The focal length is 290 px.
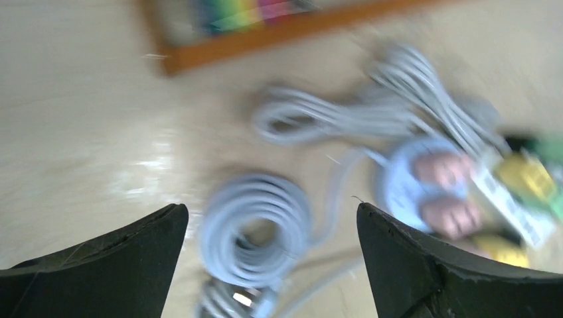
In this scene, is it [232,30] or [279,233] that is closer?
[232,30]

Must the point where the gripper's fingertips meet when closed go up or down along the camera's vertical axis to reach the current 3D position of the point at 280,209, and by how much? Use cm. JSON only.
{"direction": "down", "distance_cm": 2.1}

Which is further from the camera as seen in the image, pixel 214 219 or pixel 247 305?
pixel 247 305

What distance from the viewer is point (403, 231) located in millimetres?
101

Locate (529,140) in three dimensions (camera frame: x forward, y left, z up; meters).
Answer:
(0.344, -0.298, 0.026)

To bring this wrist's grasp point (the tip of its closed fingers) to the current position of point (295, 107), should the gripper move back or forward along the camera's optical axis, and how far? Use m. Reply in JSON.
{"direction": "forward", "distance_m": 0.125}

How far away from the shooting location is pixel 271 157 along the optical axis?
0.309 metres

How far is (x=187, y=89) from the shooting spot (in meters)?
0.275

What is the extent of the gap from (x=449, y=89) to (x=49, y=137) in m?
0.436

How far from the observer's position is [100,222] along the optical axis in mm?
274

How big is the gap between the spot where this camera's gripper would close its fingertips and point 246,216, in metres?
0.122

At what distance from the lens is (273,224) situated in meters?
0.323

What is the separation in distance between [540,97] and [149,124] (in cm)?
51.3

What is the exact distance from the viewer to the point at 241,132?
0.971ft

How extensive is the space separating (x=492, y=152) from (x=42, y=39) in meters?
0.486

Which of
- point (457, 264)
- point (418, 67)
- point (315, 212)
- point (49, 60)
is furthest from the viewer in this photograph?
point (315, 212)

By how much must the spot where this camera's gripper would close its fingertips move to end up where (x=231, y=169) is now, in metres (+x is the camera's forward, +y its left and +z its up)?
(0.152, 0.049, 0.016)

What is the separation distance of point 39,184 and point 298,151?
24.7 centimetres

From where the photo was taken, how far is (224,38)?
25.4 cm

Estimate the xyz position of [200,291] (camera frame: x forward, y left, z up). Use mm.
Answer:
(313, 94, -144)

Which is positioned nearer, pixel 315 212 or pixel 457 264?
pixel 457 264

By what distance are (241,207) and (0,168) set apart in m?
0.211

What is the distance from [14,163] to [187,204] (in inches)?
5.90

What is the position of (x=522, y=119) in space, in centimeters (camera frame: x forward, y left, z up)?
(40.0, -33.7, 6.0)

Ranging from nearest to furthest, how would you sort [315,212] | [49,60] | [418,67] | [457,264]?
[457,264]
[49,60]
[418,67]
[315,212]

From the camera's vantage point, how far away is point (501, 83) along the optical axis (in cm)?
37.9

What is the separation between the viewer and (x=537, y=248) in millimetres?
454
